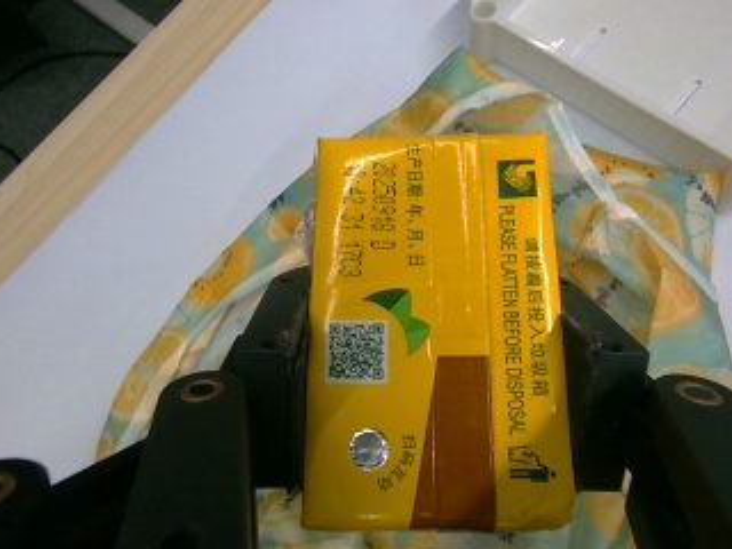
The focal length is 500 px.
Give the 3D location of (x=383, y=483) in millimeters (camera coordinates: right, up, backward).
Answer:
(3, -33, -79)

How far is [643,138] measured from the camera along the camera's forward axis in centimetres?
26.0

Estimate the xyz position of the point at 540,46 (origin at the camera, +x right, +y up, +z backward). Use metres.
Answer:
(0.094, 0.123, -0.264)

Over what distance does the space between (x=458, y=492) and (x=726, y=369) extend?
0.168m

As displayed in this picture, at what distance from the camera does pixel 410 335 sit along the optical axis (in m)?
0.084

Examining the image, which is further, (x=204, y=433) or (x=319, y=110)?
(x=319, y=110)

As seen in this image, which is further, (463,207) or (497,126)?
(497,126)

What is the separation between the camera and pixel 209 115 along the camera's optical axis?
1.097 feet

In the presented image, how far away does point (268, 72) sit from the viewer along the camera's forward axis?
13.27 inches

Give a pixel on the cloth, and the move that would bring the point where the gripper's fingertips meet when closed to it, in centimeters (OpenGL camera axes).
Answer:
(646, 264), offset (10.4, 1.1, -9.1)

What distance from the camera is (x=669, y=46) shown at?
0.949 ft

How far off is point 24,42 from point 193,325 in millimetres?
1500

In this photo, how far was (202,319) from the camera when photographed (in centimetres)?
25.9

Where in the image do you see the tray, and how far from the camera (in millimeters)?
(691, 78), 281 millimeters

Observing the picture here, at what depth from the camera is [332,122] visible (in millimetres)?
315

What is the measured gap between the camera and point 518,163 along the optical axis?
0.295 ft

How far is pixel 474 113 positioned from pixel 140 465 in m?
0.233

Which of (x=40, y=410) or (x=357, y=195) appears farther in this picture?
(x=40, y=410)

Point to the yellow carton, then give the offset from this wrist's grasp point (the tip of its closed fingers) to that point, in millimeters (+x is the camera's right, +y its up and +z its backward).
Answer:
(440, 344), offset (0, -5, 29)

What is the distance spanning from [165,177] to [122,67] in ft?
0.439
